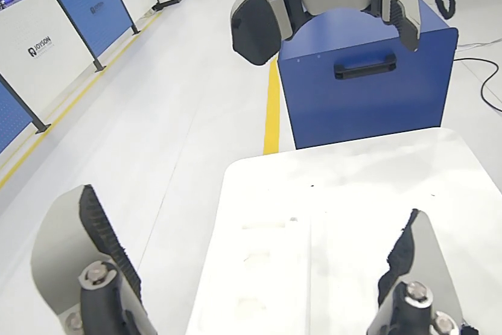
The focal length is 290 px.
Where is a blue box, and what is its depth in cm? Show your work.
Pixel: (343, 43)
Edge pixels: (282, 84), (453, 57)
Apparent span = sqrt((453 - 282)**2 + (84 - 57)**2) = 173 px
Real span ~ 40.1 cm
Distance from the camera = focal length * real span / apparent span = 290 * 40.1 / 173 = 67.2 cm
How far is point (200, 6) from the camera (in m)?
4.966
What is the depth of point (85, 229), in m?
0.092
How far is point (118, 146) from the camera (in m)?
2.334
